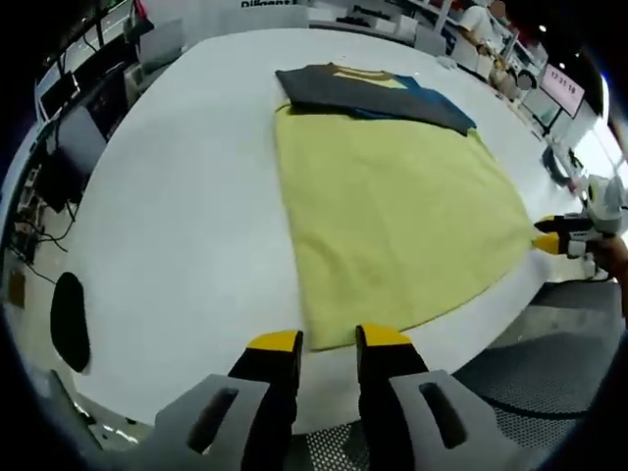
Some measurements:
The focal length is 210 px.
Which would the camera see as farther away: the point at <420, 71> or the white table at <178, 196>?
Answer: point at <420, 71>
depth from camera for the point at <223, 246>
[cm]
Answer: 14
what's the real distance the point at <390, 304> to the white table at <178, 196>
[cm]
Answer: 20
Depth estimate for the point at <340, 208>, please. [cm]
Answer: 16
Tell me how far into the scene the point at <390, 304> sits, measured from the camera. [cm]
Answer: 14
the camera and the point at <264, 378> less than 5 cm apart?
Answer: no
